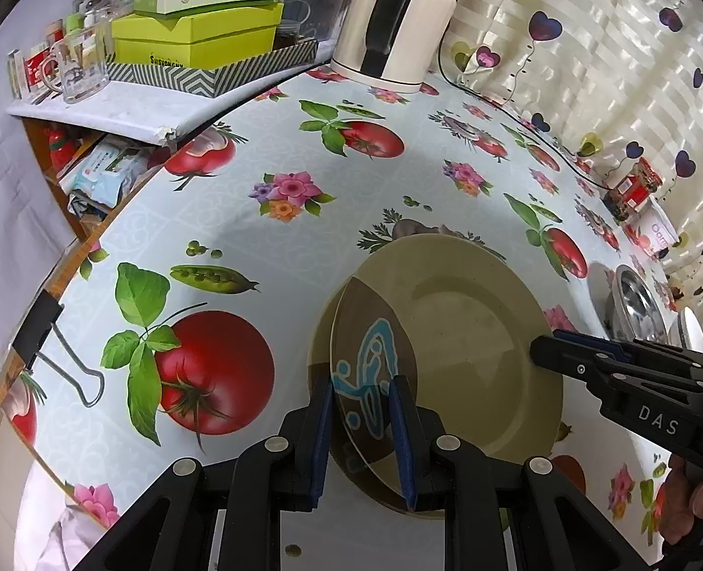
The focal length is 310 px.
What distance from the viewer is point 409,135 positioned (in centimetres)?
30.3

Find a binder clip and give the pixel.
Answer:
(59, 352)

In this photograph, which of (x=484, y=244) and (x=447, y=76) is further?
(x=447, y=76)

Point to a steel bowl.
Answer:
(636, 302)

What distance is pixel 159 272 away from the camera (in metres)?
0.16

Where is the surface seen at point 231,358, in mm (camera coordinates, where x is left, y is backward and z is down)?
(63, -148, 37)

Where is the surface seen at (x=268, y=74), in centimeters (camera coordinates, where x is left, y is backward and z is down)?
(11.3, -32.9, -28.6)

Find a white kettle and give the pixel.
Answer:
(392, 29)

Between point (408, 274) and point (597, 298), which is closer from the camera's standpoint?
point (408, 274)

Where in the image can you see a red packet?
(632, 188)

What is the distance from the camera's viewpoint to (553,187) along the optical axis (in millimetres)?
354

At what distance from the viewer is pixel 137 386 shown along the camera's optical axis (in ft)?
0.42

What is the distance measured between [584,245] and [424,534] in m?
0.36

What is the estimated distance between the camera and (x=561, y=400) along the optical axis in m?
0.14

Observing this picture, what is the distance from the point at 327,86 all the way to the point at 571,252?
355mm

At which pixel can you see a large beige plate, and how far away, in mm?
(462, 332), 160 mm

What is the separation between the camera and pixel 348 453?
0.350ft

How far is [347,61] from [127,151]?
49.5 centimetres

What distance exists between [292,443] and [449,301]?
0.12 metres

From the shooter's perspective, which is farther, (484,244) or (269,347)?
(484,244)

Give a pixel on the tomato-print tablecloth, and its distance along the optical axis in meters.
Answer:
(273, 253), 0.186 meters

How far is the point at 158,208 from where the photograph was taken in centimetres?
18.3

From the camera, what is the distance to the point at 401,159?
0.892 ft
